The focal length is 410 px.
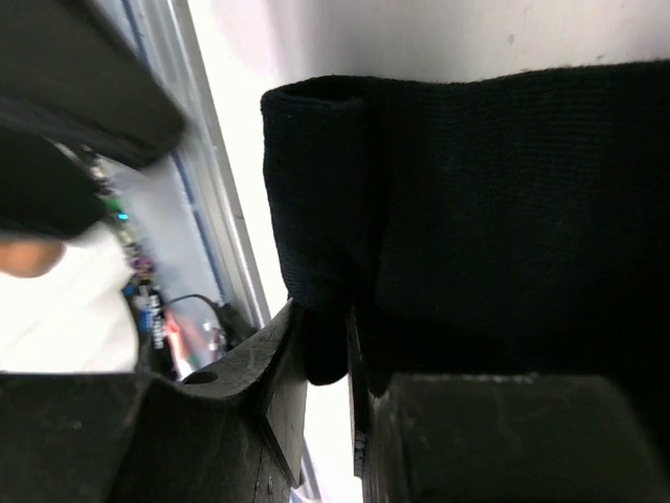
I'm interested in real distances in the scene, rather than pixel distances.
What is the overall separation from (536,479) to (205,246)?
12.17 inches

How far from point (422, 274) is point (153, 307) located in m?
0.738

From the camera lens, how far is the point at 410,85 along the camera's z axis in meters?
0.090

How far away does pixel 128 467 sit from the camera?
3.5 cm

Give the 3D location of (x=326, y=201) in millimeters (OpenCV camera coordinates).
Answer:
(-5, -13, 112)

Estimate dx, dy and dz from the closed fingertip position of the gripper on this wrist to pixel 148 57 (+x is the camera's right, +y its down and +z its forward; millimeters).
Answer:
(-112, -133, 94)

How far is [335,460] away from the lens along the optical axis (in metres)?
0.283

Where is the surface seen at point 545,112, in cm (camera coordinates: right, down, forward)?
(3.5, -2.3, 7.0)

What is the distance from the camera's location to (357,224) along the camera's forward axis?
4.51 inches

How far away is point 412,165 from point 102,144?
0.212 ft

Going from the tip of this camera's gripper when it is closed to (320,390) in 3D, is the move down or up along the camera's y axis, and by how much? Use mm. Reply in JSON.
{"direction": "down", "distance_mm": 66}

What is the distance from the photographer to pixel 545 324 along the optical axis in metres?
0.086

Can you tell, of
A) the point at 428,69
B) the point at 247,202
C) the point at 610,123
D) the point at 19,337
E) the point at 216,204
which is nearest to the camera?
the point at 610,123

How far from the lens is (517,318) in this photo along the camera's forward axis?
0.300ft

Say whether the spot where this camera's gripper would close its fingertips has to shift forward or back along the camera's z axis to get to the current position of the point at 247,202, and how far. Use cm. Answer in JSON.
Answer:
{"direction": "forward", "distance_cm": 6.5}

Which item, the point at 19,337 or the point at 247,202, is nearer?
the point at 247,202

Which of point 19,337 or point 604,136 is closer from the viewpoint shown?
point 604,136

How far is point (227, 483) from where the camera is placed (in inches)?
2.39

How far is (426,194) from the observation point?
99 mm

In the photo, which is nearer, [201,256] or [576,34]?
[576,34]

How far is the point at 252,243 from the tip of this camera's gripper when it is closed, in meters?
0.100

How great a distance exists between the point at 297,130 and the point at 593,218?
2.70 inches

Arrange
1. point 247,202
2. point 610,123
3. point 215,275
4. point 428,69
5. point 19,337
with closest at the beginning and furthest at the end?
point 610,123 < point 428,69 < point 247,202 < point 215,275 < point 19,337

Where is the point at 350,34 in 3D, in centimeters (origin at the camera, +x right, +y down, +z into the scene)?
(0.2, -5.6, 10.6)

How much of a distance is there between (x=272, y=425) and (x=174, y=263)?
0.437 m

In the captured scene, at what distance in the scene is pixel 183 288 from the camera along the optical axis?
19.64 inches

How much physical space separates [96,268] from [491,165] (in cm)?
141.8
